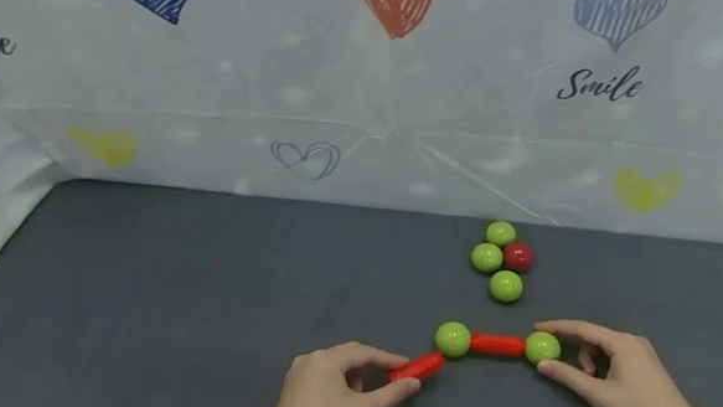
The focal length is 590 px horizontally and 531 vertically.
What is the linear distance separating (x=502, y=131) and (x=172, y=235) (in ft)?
1.325

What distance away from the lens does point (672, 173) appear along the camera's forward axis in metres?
0.622

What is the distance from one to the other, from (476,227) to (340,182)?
175 millimetres

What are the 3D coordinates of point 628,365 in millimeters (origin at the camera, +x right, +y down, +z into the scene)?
(229, 153, 499)

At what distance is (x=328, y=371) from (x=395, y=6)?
348mm

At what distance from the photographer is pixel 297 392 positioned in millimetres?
481

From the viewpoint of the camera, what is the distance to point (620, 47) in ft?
1.692

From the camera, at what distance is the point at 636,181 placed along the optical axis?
0.642 m

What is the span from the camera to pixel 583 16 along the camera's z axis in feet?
1.626

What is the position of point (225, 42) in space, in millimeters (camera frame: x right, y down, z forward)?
(-132, -174, 574)

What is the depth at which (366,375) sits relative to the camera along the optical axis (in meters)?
0.532

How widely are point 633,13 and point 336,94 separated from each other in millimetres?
301

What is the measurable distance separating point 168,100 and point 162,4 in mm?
130

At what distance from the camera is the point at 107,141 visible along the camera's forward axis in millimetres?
697

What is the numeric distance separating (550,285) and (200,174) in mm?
433

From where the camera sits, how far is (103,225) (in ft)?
2.383

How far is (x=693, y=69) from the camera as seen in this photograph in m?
0.525

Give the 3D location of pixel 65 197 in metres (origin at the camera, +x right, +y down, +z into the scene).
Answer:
(-0.355, -0.011, 0.759)

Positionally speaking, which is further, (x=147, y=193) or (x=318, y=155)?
(x=147, y=193)
